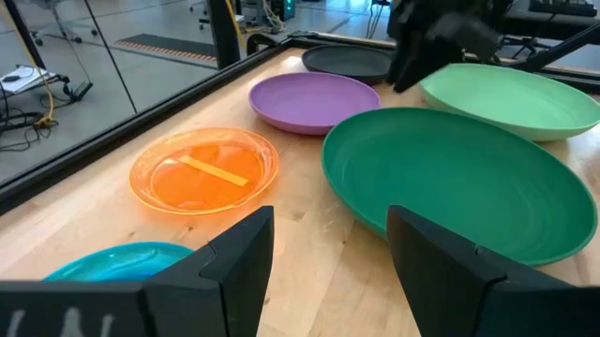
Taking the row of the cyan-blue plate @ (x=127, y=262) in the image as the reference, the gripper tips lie above it.
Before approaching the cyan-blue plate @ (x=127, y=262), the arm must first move 14.5 cm left and 9.0 cm down.
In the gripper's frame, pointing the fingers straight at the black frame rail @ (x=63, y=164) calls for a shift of 26.9 cm left and 4.8 cm down.
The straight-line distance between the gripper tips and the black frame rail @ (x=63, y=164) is 34.4 cm.
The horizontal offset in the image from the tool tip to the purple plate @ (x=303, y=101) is 1.1 cm left.
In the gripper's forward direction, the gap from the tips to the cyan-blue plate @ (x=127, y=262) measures 9.7 cm.
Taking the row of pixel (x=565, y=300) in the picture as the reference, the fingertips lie above it.
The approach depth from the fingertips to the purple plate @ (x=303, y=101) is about 39.5 cm.
